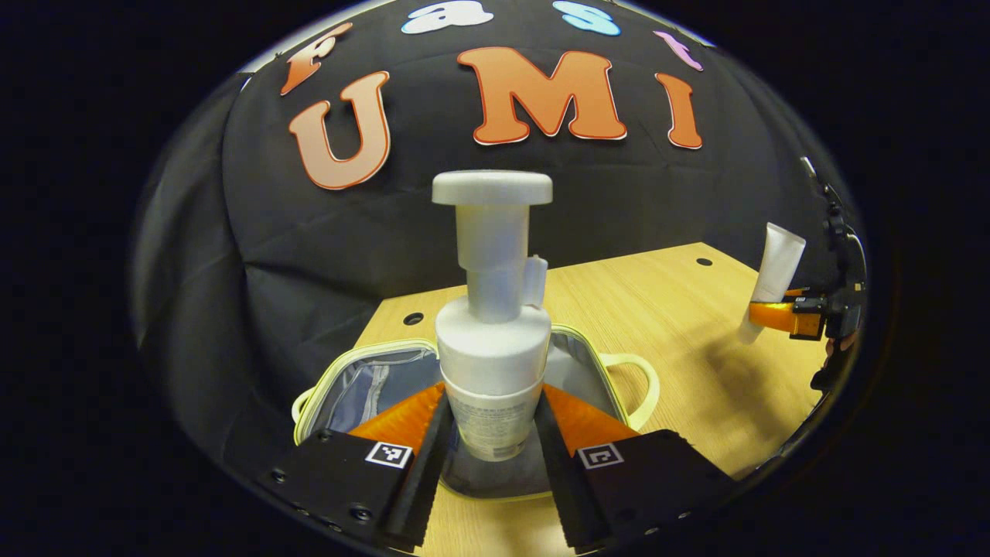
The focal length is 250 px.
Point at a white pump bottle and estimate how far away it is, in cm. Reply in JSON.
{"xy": [493, 323], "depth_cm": 9.1}
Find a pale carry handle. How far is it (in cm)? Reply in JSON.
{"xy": [609, 358], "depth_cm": 34.0}
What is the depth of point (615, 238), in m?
0.648
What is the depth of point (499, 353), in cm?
8.2
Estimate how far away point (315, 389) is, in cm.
31.5
